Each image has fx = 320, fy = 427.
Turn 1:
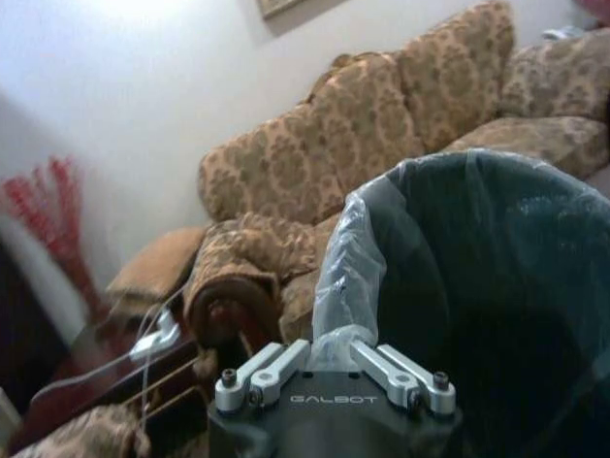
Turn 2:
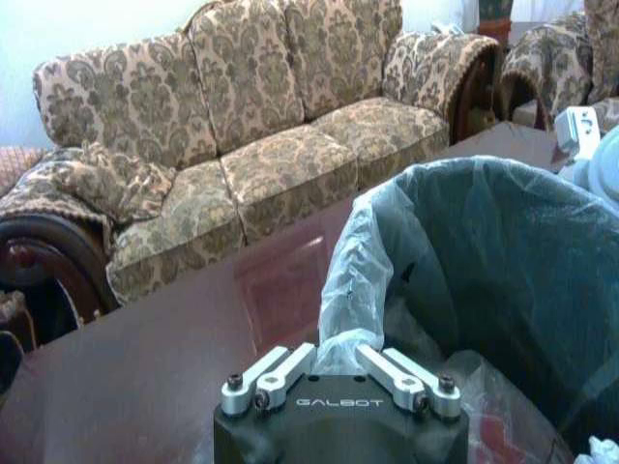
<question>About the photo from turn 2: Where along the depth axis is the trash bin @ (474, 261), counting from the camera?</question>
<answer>Roughly 0.33 m.</answer>
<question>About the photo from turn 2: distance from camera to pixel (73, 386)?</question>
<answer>Roughly 0.73 m from the viewpoint.</answer>
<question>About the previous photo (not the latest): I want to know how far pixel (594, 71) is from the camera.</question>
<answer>It's about 1.51 m away.</answer>
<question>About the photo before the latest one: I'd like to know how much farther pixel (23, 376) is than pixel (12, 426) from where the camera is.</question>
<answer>Roughly 0.25 m.</answer>
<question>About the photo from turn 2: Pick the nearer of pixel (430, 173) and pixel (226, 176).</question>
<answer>It's pixel (430, 173).</answer>
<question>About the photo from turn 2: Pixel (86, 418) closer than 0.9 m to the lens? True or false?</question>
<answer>true</answer>
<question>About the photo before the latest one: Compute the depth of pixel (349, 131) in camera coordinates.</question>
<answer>It's about 1.91 m away.</answer>
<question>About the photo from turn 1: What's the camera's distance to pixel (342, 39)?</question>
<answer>About 2.12 m.</answer>
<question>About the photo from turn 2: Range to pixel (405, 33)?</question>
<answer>Roughly 2.03 m.</answer>
